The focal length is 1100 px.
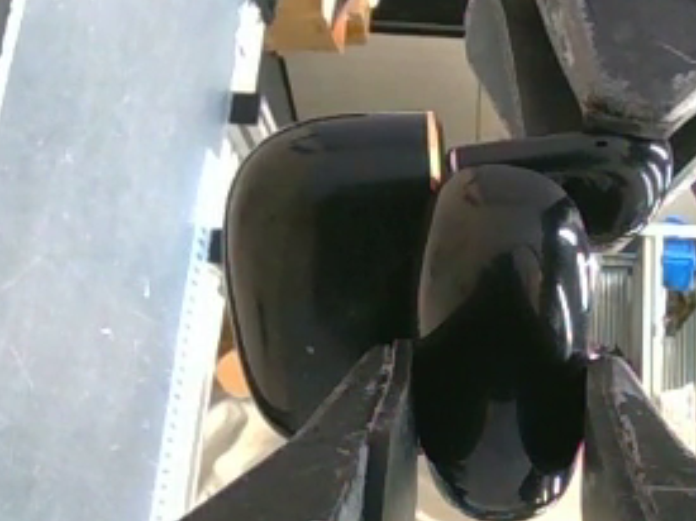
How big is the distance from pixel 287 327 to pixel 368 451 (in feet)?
0.14

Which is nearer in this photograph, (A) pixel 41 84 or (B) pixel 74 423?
(A) pixel 41 84

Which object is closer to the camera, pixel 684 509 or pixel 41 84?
pixel 684 509

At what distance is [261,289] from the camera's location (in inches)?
5.83

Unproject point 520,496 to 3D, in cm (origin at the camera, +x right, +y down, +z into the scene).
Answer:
(2.2, 2.9, 13.5)

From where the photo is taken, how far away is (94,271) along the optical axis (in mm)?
668

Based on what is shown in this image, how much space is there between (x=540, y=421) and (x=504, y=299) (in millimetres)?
16

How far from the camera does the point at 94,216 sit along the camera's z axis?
0.66 metres

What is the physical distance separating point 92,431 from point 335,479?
60.4 cm

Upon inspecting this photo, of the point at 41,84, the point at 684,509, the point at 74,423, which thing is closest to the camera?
the point at 684,509

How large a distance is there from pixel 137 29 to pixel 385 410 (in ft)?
2.06

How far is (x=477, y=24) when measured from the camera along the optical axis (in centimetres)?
21.3

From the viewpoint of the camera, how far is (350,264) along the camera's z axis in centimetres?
14.4

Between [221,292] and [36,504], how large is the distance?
14.59 inches

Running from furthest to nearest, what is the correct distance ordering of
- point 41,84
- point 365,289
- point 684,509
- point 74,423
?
point 74,423 → point 41,84 → point 365,289 → point 684,509

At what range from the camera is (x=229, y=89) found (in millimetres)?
940

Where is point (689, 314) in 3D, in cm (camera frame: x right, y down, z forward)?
(128.8, 20.6, 399.8)

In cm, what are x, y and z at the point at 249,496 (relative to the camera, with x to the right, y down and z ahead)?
(-0.8, 2.0, 9.7)

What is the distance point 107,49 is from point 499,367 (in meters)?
0.57

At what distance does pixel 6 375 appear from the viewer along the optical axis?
0.56 metres

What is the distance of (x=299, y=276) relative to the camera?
0.15 meters

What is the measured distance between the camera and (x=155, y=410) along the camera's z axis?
81.0cm
